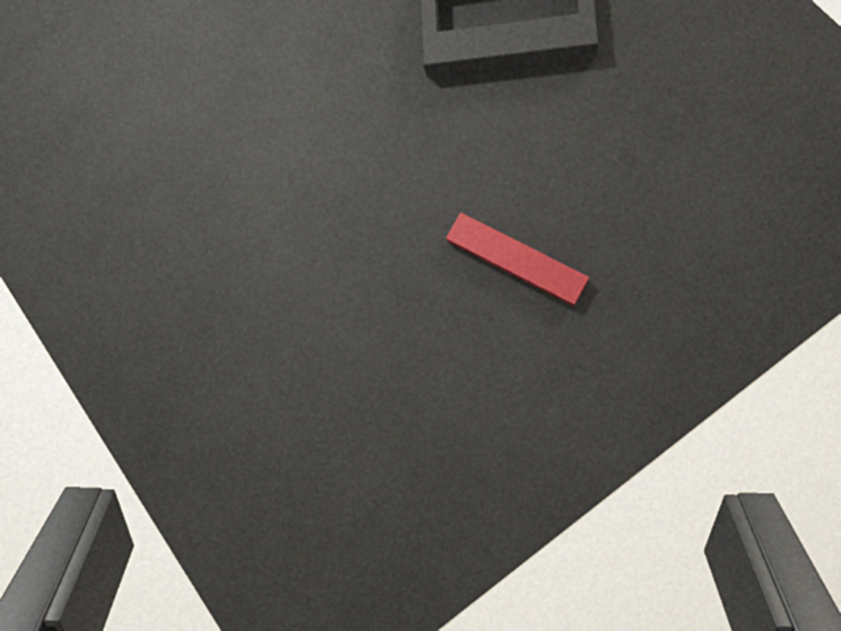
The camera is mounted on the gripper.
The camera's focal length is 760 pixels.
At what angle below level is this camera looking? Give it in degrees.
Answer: 76°
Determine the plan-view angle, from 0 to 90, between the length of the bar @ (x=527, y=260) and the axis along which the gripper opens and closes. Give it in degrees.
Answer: 30°
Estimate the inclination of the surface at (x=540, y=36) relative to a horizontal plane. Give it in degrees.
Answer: 0°
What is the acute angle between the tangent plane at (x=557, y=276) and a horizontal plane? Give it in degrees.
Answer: 0°
